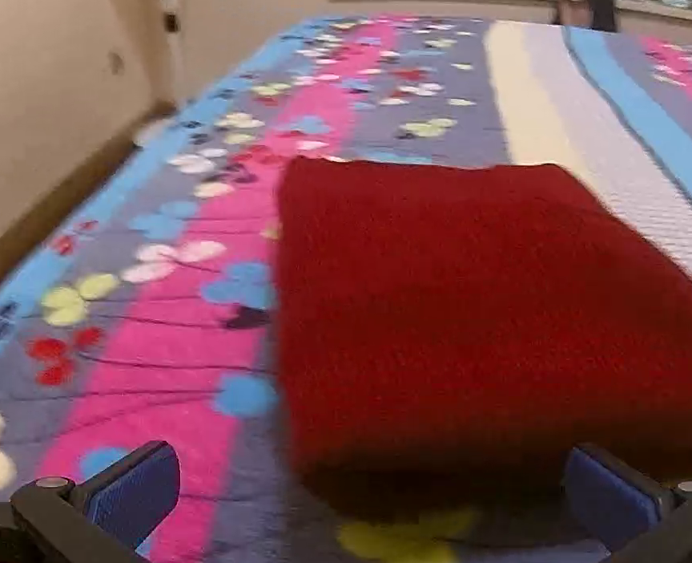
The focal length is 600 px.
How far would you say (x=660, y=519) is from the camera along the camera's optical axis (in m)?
0.086

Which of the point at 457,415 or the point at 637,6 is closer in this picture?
the point at 457,415

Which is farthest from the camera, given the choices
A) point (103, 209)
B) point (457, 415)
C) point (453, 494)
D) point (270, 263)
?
point (103, 209)

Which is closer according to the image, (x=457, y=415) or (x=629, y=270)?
(x=457, y=415)

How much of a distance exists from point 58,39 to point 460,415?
6.122ft

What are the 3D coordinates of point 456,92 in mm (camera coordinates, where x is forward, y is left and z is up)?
(913, -174, 303)

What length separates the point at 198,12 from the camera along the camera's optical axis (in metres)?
2.070

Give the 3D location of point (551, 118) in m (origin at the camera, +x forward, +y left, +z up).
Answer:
(0.801, -0.292, 0.237)

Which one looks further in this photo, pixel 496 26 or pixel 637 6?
pixel 637 6

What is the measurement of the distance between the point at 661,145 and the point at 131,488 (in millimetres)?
806

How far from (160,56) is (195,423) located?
6.963 ft

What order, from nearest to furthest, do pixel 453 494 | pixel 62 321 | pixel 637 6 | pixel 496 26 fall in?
pixel 453 494
pixel 62 321
pixel 496 26
pixel 637 6

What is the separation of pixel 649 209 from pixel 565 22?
65.47 inches

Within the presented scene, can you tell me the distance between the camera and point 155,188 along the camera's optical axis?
625mm

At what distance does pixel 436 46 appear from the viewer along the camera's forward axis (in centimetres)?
122.2

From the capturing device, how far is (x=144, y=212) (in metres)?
0.576

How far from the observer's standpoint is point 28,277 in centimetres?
48.7

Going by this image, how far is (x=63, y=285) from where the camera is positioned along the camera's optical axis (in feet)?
1.523

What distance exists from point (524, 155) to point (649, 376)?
0.474 metres

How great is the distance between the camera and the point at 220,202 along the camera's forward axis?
0.587 metres

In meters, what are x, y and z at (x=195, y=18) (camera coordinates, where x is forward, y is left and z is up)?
(2.082, 0.585, 1.007)

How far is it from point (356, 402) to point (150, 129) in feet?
7.054

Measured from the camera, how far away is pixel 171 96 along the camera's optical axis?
7.342ft
